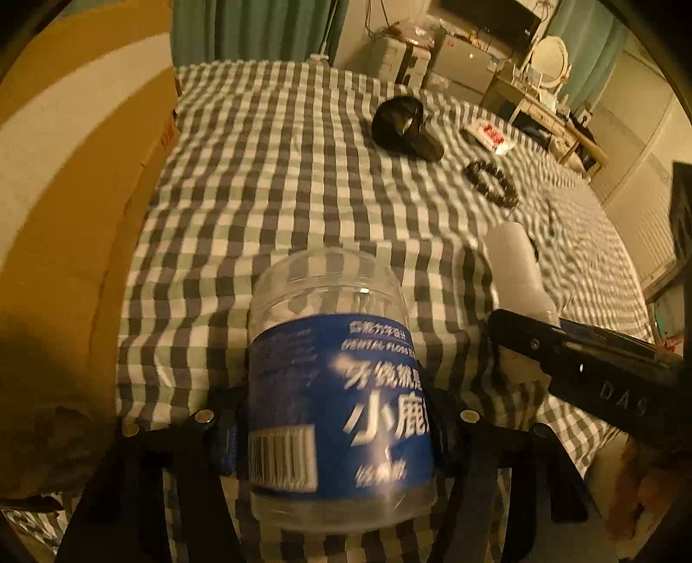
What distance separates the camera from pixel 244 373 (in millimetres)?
110

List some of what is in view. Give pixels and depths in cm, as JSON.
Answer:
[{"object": "floss jar", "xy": [337, 390], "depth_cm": 7.0}]

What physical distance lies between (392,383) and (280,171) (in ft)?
0.532

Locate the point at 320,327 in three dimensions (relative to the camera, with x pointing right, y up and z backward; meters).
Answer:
(-0.005, -0.010, -0.083)

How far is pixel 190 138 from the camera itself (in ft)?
0.592

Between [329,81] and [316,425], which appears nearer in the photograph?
[316,425]

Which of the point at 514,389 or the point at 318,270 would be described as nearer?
the point at 318,270

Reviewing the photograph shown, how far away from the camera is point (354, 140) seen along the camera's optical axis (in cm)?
20.7

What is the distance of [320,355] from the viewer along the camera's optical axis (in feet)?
0.253

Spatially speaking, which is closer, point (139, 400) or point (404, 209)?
point (139, 400)

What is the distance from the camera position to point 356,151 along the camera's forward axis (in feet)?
0.657

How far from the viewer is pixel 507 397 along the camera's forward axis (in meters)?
0.126

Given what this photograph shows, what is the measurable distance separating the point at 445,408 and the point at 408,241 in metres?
0.109

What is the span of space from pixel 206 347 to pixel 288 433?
0.066 metres

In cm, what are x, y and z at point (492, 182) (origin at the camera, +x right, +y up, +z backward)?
(16.9, 12.3, -23.5)

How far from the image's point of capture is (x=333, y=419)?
6.5 centimetres

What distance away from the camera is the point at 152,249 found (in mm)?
128

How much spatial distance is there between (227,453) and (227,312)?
0.071 meters
